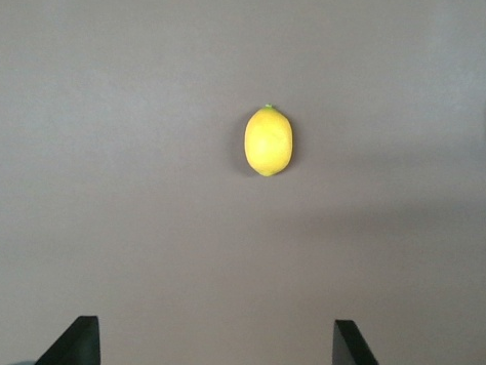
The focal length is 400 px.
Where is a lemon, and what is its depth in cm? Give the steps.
Pixel: (270, 138)
Endpoints: (268, 105), (268, 175)
Apparent size = 175 - 105 = 70 px
Physical size ≈ 9.1 cm
Depth = focal length * physical size / apparent size = 400 * 9.1 / 70 = 52.0 cm
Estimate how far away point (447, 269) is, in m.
0.571
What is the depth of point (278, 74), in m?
0.542
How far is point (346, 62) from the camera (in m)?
0.536
